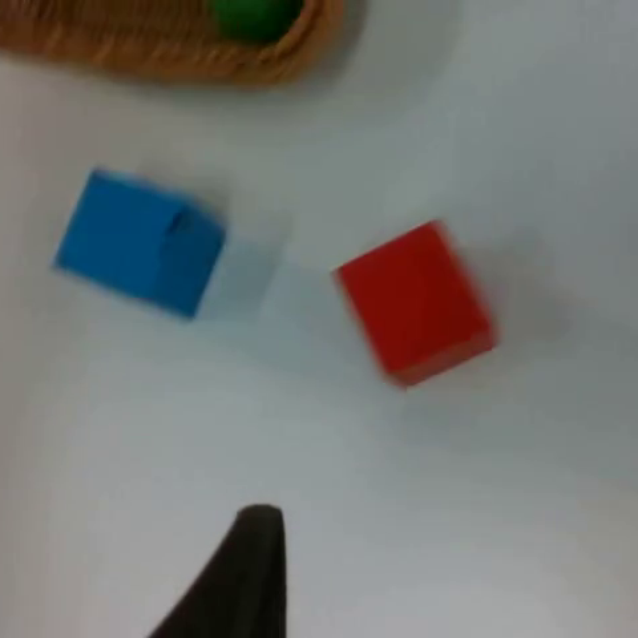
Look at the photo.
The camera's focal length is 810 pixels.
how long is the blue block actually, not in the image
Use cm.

approximately 6.7 centimeters

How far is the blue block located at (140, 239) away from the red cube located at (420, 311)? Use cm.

approximately 12.5 centimeters

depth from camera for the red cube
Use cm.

approximately 31.4 centimeters

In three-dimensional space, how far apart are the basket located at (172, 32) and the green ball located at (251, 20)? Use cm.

approximately 6.8 centimeters

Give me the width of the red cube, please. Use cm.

approximately 4.5 centimeters

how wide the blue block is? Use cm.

approximately 4.6 centimeters

